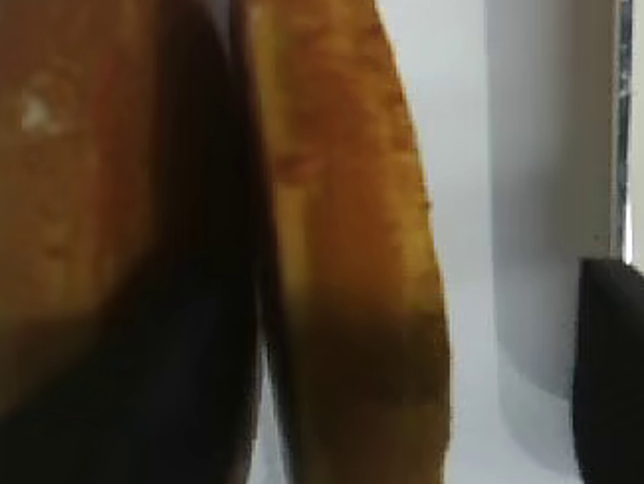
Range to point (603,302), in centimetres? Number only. 10.4
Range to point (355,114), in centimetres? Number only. 11.1
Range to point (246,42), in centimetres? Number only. 11.9
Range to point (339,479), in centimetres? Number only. 11.7
